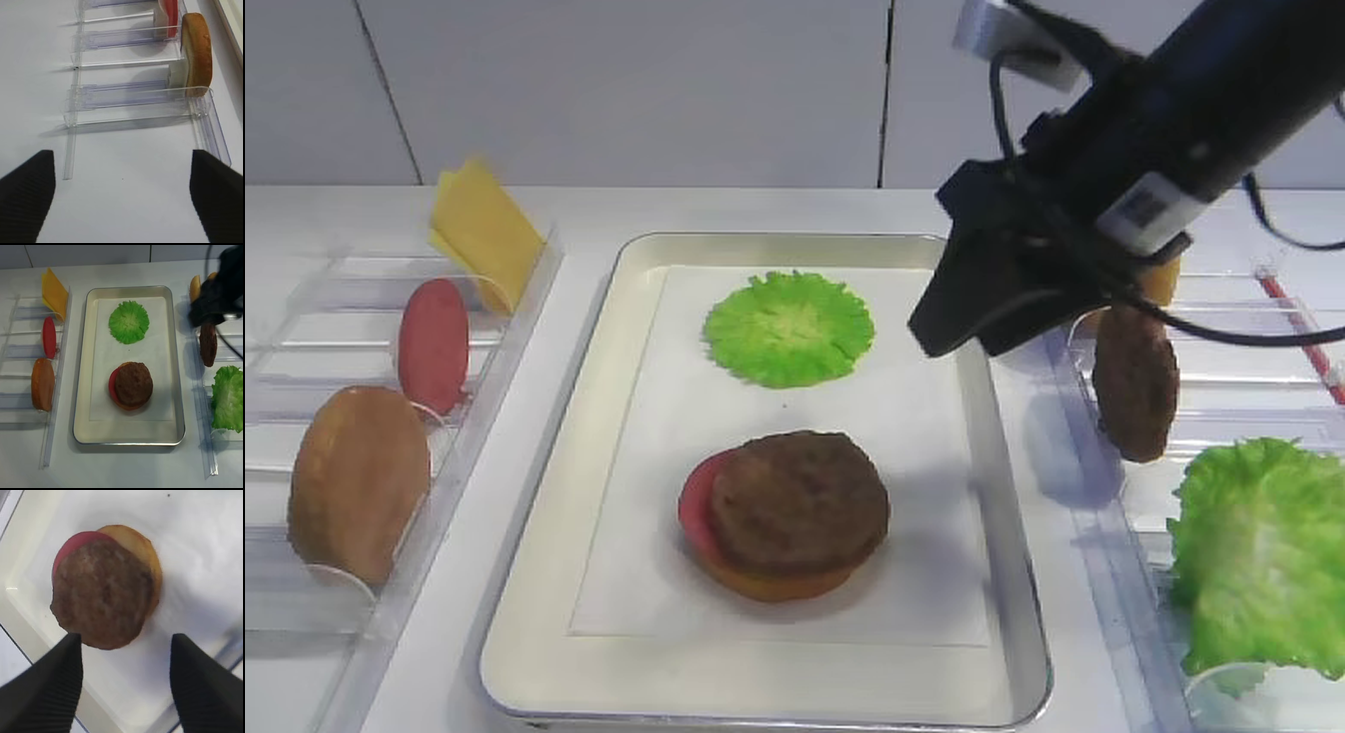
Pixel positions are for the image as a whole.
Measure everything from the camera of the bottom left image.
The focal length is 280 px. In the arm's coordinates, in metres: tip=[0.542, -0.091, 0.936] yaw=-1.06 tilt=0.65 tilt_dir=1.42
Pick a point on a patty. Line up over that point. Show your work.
Patty: at (100, 593)
Where the gripper would land: (200, 623)
Offset right in the image ~ -0.065 m
Offset up in the image ~ 0.023 m
Image right, in the arm's axes = (cos(yaw), sin(yaw)) = (cos(-1.06), sin(-1.06)) = (0.489, -0.872)
Image up, in the arm's axes = (-sin(yaw), cos(yaw)) = (0.872, 0.489)
Move = offset right * image right + offset up * image up = -0.065 * (0.489, -0.872) + 0.023 * (0.872, 0.489) = (-0.012, 0.068) m
Target = tip + move = (0.542, -0.091) + (-0.012, 0.068) = (0.530, -0.023) m
Length of the move = sqrt((-0.012)**2 + 0.068**2) = 0.069 m
Lined up before the move (within 0.02 m)? 0.069 >= 0.02, so no
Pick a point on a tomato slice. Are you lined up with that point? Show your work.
Tomato slice: at (73, 548)
Where the gripper would land: (200, 623)
Offset right in the image ~ -0.101 m
Offset up in the image ~ 0.061 m
Image right, in the arm's axes = (cos(yaw), sin(yaw)) = (cos(-1.06), sin(-1.06)) = (0.489, -0.872)
Image up, in the arm's axes = (-sin(yaw), cos(yaw)) = (0.872, 0.489)
Move = offset right * image right + offset up * image up = -0.101 * (0.489, -0.872) + 0.061 * (0.872, 0.489) = (0.004, 0.118) m
Target = tip + move = (0.542, -0.091) + (0.004, 0.118) = (0.546, 0.027) m
Length of the move = sqrt(0.004**2 + 0.118**2) = 0.118 m
Lined up (within 0.02 m)? 0.118 >= 0.02, so no
